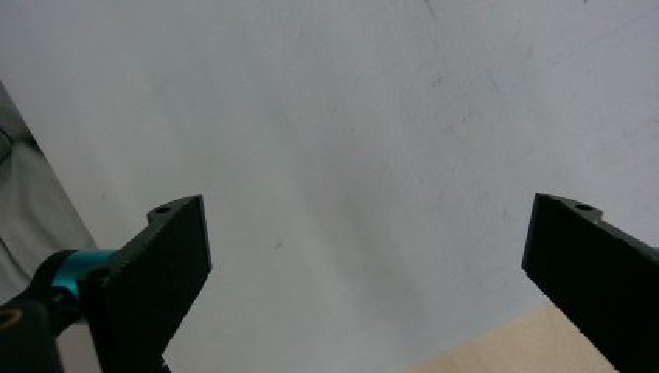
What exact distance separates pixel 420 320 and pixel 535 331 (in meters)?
0.076

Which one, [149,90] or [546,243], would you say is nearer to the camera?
[546,243]

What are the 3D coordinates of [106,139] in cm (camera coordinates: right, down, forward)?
(-13.1, -2.8, 19.7)

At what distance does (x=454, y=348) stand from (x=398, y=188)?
0.111 metres

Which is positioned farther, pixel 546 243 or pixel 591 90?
pixel 591 90

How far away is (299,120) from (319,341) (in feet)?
0.431

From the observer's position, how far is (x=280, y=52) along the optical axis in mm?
189

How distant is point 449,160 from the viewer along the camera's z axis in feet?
0.624

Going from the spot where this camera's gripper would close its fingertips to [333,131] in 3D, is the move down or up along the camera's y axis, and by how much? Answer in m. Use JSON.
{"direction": "up", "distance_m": 0.038}

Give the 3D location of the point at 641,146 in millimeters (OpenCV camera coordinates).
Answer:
(172, -22, 185)

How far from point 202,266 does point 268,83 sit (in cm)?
12.5

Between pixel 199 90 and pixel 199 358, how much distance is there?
0.530 feet

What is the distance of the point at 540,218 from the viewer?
9.3cm

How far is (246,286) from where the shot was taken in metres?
0.202

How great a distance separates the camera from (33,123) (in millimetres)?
199

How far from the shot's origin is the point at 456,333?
19.9 cm

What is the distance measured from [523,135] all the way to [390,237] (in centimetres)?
9.3

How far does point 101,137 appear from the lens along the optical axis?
0.198 metres

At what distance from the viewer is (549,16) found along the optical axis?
181 millimetres

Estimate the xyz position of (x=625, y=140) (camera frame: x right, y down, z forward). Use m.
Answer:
(0.163, -0.025, 0.185)

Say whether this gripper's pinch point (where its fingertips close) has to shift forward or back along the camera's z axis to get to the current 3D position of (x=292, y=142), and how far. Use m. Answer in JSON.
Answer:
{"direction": "forward", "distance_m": 0.081}

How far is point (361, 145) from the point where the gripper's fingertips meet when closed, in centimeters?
8.5

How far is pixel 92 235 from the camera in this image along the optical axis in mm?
203

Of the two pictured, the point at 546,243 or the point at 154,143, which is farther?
the point at 154,143

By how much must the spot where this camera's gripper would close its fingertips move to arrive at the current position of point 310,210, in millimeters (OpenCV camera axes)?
(-20, 8, 84)
